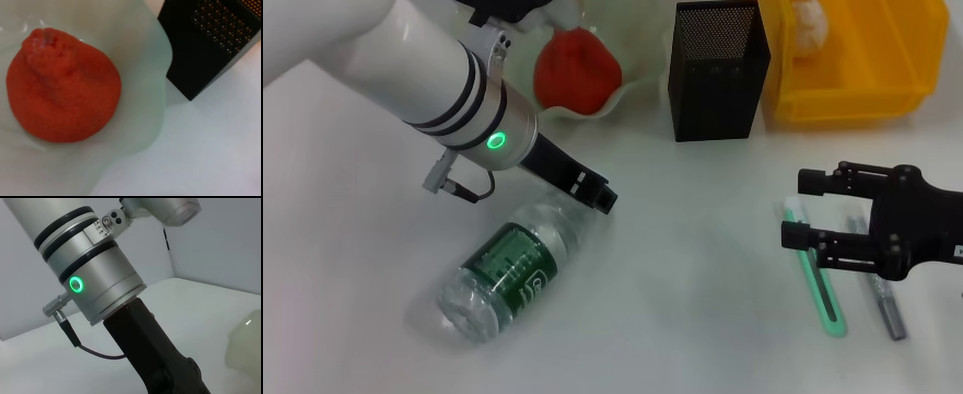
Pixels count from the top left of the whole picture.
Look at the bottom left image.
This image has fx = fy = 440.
Query: Camera-wise, the point at (53, 346) or the point at (160, 281), which is closer? Use a full sentence.
Result: Comparing how far the point at (53, 346) and the point at (160, 281) are from the camera, the nearer is the point at (53, 346).
Query: Range to the point at (156, 353)? Use a full sentence.
Result: The point at (156, 353) has a depth from the camera of 31.5 cm.
Query: Distance, the point at (109, 391) to the point at (248, 368)? Use a full sentence.
Result: The segment joining the point at (109, 391) and the point at (248, 368) has a length of 18.4 cm.
Query: Which is closer: the point at (248, 368), the point at (181, 251)? Use a full sentence.
Result: Between the point at (248, 368) and the point at (181, 251), the one more in the foreground is the point at (248, 368).
Query: What's the camera depth reading for the point at (109, 391)? Use a full sentence.
Result: The distance between the lens and the point at (109, 391) is 56.2 cm.
Query: depth of the point at (114, 375)
Use a full sentence.
Result: The range from the camera to the point at (114, 375) is 60.0 cm.
